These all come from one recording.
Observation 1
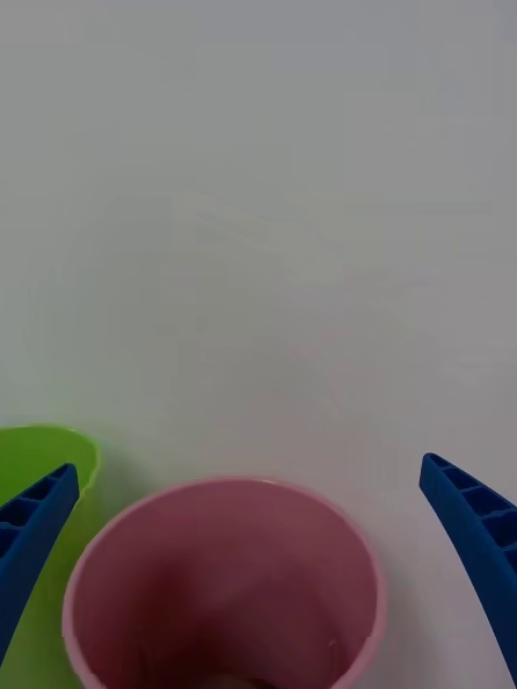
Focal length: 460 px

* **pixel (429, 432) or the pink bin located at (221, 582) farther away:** pink bin located at (221, 582)
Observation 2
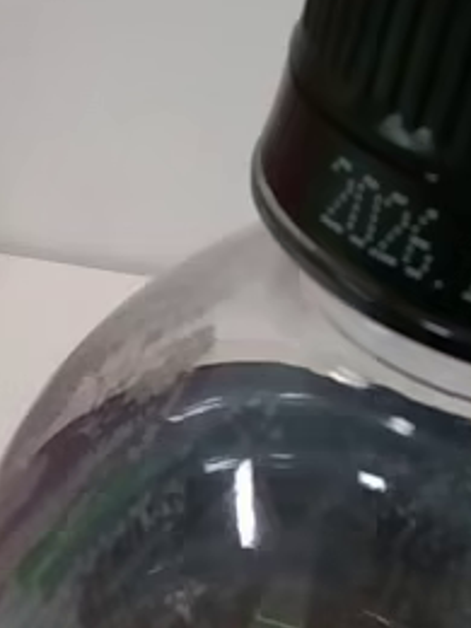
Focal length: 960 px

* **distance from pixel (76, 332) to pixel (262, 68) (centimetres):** 9.9
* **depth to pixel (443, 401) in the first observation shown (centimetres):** 27.6
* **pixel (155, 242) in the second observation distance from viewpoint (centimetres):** 32.9
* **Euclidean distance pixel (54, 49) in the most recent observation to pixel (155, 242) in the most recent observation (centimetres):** 7.2
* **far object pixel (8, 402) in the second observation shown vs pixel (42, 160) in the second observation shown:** pixel (42, 160) in the second observation shown
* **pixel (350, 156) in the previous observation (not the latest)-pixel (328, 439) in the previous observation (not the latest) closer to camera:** pixel (350, 156) in the previous observation (not the latest)
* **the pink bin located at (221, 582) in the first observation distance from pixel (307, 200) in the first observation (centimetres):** 27.2
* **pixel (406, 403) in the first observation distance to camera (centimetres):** 28.7
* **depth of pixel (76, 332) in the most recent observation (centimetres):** 30.3
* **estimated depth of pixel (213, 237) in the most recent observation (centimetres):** 32.5
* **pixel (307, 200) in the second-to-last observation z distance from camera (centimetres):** 27.7
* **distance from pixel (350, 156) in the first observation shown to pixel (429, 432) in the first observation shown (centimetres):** 17.3
